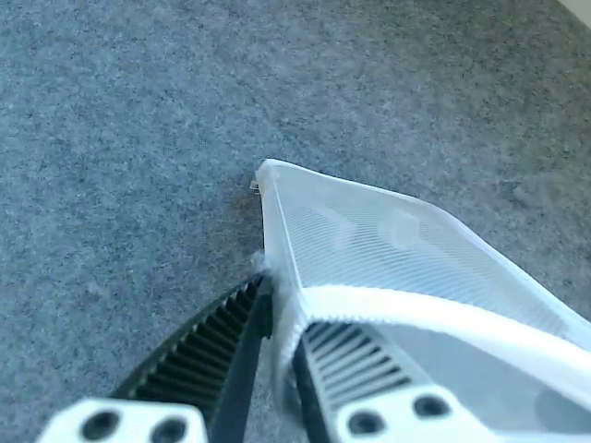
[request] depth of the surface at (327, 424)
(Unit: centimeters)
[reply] I'd estimate 7.2 cm.
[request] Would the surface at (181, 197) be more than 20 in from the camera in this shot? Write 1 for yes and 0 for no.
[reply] 0
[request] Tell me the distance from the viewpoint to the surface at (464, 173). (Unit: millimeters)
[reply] Its depth is about 327 mm.
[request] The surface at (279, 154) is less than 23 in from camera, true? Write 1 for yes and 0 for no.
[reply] 1
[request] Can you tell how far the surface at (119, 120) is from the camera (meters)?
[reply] 0.307 m or so.
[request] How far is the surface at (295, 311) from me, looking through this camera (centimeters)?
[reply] It's about 10.1 cm away.
